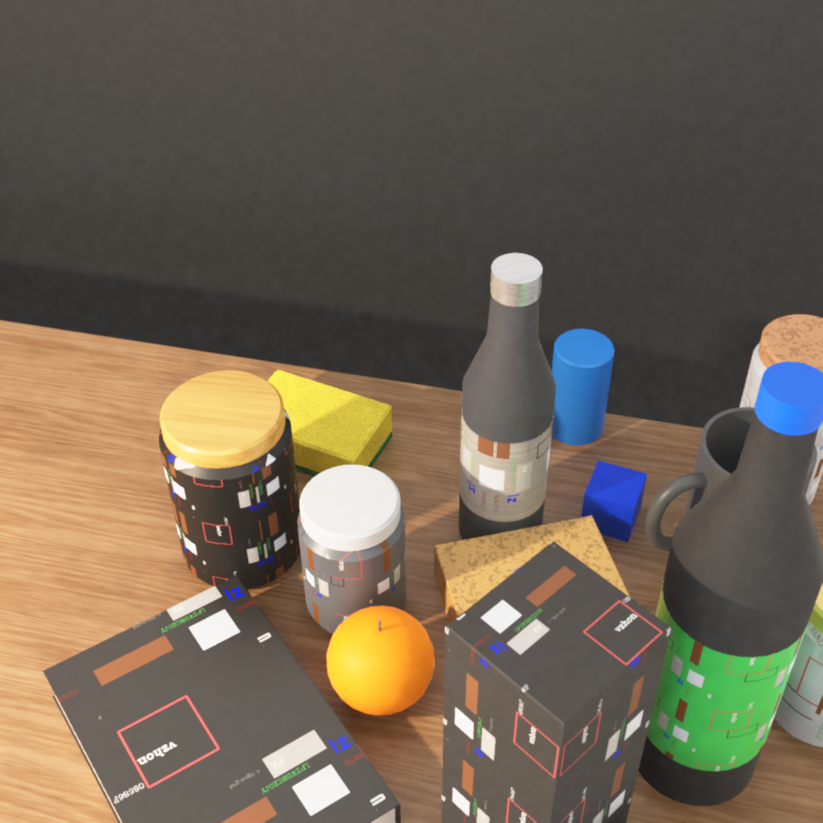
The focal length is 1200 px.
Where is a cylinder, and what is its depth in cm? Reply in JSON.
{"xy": [581, 385], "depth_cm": 88.0}
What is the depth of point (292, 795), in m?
0.682
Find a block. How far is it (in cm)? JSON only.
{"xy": [614, 499], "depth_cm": 83.5}
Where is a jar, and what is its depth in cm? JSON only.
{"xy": [231, 477], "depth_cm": 74.3}
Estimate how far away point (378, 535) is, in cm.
73.0
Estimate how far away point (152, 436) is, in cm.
93.5
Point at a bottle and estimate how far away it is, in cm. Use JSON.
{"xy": [738, 602], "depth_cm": 57.8}
